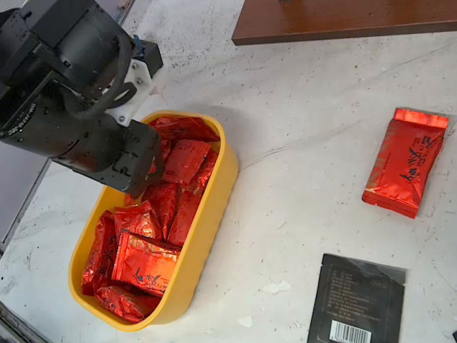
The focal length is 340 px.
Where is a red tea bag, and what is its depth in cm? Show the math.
Position in the image: (416, 130)
Edge pixels: (388, 209), (423, 113)
Span in pixels = √((423 - 388)² + (209 - 113)²) = 102 px
Physical span ≈ 10.4 cm
Distance from the camera = focal length × physical span / span in pixels = 340 × 10.4 / 102 = 34.7 cm
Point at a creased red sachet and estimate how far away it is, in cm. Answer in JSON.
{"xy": [121, 298], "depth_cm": 38.3}
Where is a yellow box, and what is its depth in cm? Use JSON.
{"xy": [178, 294], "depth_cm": 36.7}
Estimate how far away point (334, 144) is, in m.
0.408
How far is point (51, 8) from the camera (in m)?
0.232
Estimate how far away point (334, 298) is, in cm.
33.6
